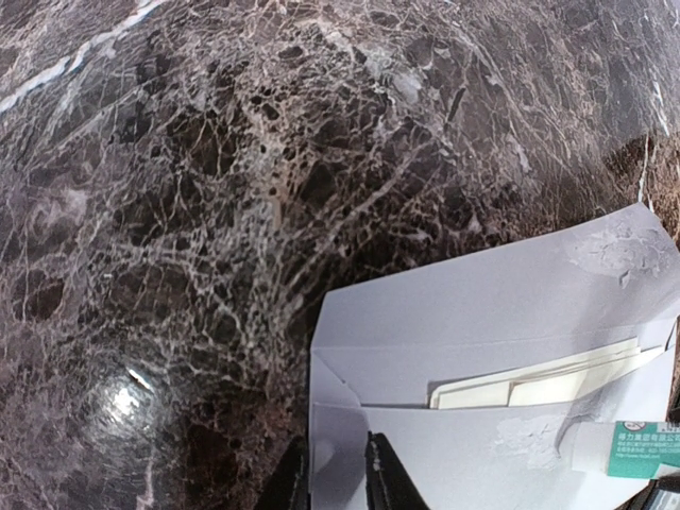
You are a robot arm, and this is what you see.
### Which side edge of the image, right or left, would the envelope at (591, 286) reach if pushed sideways along the longest route out?
left

### Within the frame, could more equal-width items be lined up side by side to the left of the envelope at (591, 286) than to its right?
yes

### Turn the image a quarter turn anticlockwise: which of the white-and-green glue tube at (622, 448) or the envelope at (591, 286) is then nearer the left-hand edge?
the envelope

